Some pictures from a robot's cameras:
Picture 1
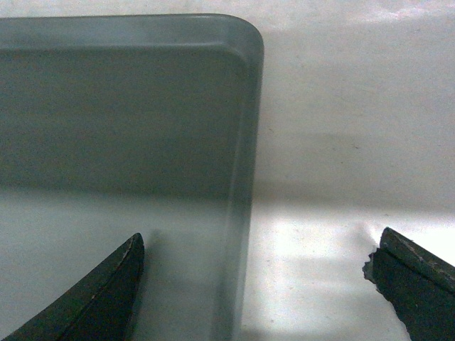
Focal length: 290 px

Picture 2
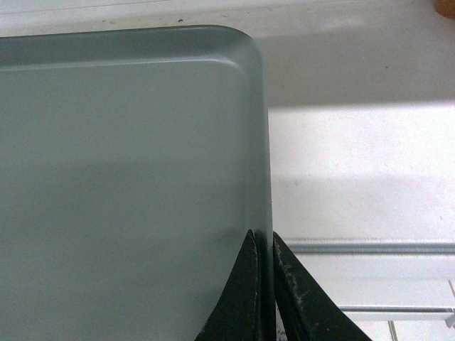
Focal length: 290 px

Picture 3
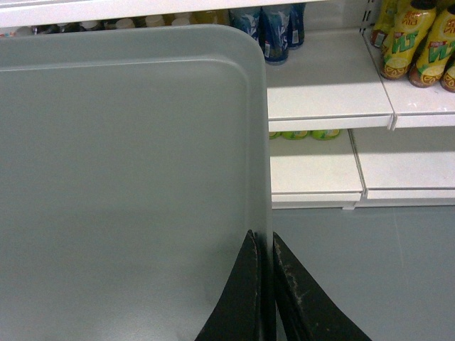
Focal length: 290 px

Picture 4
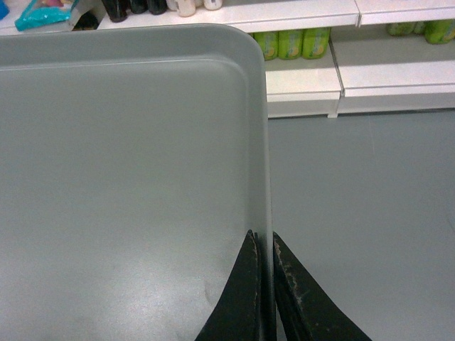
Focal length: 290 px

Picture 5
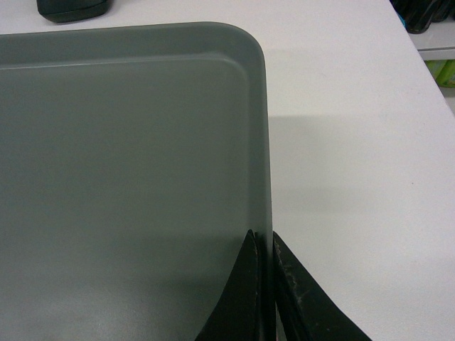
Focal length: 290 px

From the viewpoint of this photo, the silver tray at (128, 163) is 12.8 cm away.
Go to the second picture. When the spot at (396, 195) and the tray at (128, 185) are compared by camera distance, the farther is the spot at (396, 195).
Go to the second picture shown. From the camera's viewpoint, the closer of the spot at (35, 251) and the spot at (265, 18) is the spot at (35, 251).
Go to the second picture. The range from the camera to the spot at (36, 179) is 12.8 cm.
